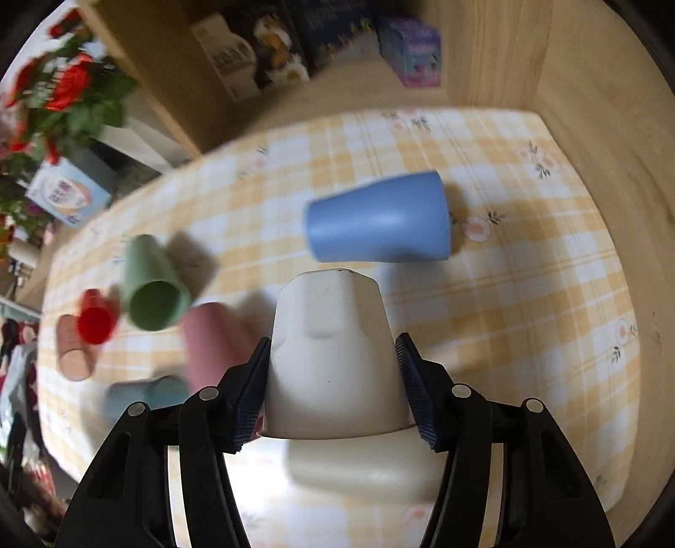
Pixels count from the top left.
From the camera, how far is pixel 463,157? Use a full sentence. From where the picture was taken, pixel 463,157 is about 250 millimetres away.
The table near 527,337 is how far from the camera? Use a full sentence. The distance from the camera to the table near 527,337 is 176 millimetres.
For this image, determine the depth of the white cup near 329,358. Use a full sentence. The white cup near 329,358 lies at roughly 84 millimetres from the camera.
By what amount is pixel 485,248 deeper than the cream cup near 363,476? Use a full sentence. Taking the cream cup near 363,476 as the reference, pixel 485,248 is farther away by 91 millimetres.
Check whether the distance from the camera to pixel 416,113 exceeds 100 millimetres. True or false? True
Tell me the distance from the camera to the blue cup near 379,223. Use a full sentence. Along the camera's viewing axis, the blue cup near 379,223 is 177 millimetres out.
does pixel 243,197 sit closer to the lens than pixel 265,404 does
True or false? False
